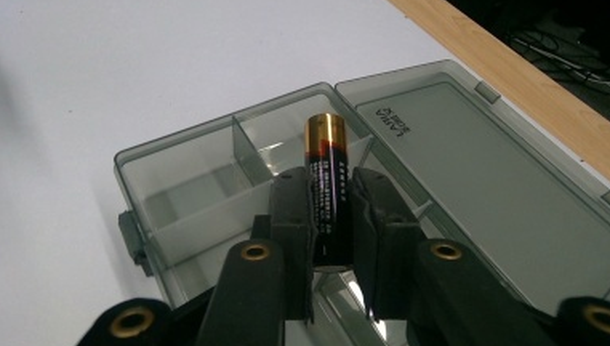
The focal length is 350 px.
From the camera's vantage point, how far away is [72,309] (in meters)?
0.166

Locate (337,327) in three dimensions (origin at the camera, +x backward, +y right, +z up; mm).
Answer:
(-176, 16, -78)

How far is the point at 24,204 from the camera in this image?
0.631 ft

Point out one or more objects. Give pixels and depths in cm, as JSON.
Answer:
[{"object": "box", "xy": [192, 199], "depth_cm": 20.7}]

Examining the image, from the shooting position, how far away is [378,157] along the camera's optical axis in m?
0.196

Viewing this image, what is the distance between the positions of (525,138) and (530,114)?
2.69 inches

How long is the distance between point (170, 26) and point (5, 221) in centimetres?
19.4

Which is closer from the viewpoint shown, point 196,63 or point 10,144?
point 10,144

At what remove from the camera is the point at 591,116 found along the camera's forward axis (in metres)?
0.328

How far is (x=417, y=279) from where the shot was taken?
0.226ft

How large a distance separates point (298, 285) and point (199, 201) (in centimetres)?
14.7

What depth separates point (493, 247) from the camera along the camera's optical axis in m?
0.209

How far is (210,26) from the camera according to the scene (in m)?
0.303

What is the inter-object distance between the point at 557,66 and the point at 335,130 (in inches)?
71.36

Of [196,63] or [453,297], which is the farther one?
[196,63]

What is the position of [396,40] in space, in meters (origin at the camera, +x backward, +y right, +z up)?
(-0.325, 0.085, 0.123)

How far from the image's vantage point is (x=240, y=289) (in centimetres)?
5.8

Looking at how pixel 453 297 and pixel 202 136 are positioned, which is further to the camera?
pixel 202 136
